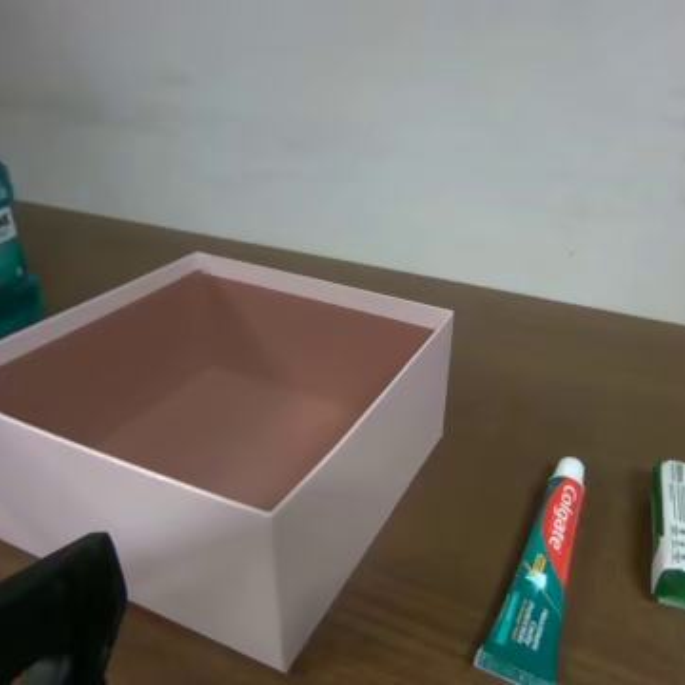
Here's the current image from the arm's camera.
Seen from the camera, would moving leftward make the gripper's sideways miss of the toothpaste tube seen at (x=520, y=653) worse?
yes
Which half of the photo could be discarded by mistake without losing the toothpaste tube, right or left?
left
